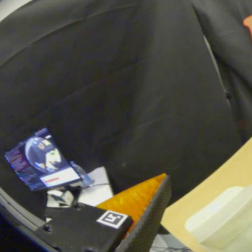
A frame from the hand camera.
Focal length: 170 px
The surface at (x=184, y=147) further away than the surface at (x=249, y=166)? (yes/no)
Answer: yes
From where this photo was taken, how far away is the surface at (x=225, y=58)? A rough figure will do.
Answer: 28 in
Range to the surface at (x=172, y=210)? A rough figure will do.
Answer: 21 in
